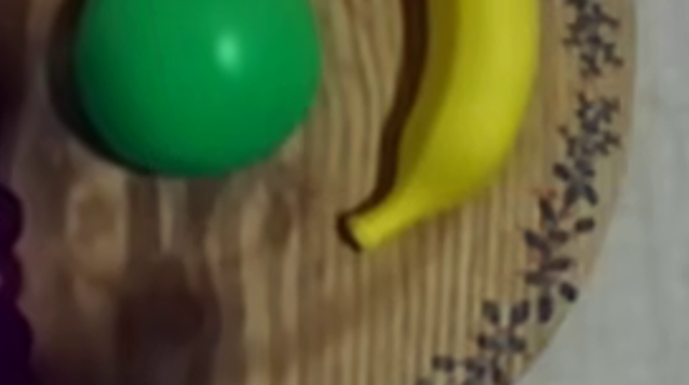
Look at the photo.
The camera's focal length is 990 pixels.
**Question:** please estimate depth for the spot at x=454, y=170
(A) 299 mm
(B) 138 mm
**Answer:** (A)

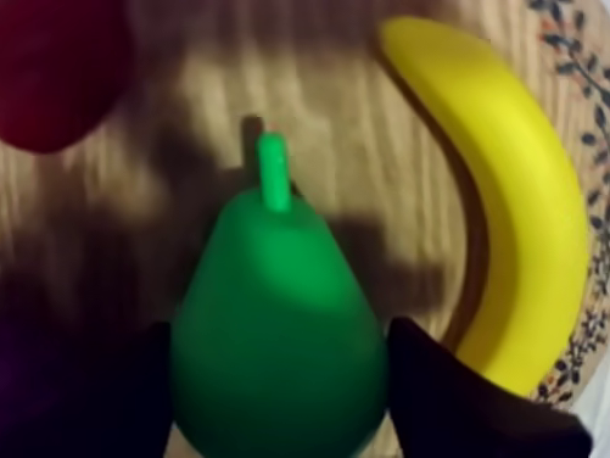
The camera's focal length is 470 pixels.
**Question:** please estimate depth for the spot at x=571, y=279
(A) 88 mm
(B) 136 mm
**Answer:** (B)

